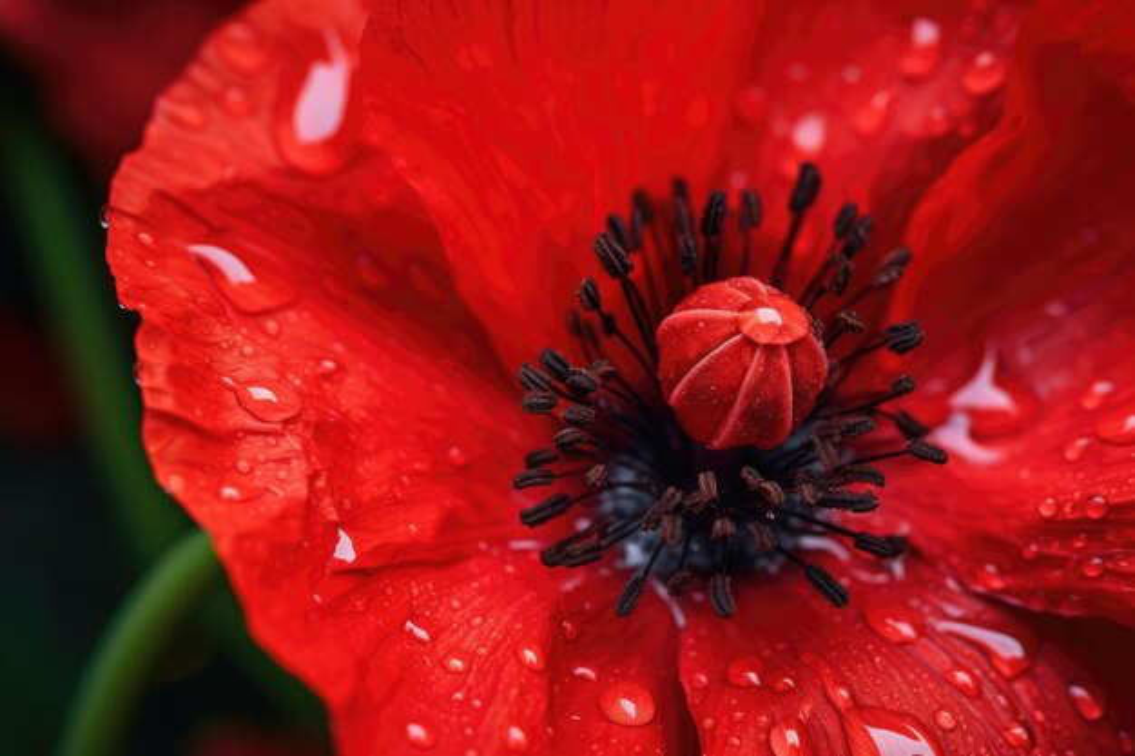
- object width the flower center at (717, 403): 1.0 in
